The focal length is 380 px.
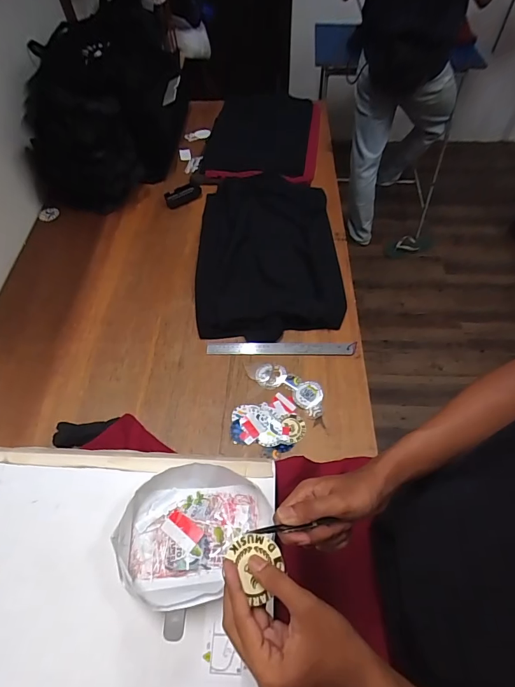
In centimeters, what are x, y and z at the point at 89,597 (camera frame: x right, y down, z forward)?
(-21.2, 32.1, 47.2)

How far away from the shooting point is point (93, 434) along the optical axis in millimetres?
742

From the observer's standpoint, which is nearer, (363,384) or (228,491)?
(228,491)

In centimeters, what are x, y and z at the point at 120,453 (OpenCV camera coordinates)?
(-20.8, 16.8, 57.7)

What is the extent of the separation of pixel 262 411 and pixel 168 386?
21.3cm

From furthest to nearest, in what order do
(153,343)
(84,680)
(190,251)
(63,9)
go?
(63,9) > (190,251) > (153,343) > (84,680)

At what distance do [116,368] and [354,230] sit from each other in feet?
5.612

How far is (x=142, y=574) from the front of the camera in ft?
1.563

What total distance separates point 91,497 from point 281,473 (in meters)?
0.290

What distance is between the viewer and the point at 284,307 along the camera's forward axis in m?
0.892

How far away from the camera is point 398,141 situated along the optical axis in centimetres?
223.3

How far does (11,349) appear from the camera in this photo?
86.7cm

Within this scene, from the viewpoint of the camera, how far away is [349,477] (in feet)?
1.372

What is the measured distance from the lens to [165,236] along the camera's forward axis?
106.3cm

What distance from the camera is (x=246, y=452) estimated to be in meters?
0.741

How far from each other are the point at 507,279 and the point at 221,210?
5.688 feet

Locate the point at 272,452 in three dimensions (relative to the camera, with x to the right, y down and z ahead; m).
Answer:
(0.028, 0.211, 0.735)

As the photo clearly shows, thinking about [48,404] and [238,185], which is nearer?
[48,404]

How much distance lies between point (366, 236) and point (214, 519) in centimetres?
199.0

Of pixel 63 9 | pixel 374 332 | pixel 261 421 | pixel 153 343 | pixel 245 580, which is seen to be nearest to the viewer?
pixel 245 580

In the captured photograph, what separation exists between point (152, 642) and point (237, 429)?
1.245 ft

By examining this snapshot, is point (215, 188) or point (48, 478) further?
point (215, 188)

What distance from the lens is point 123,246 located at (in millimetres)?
1034
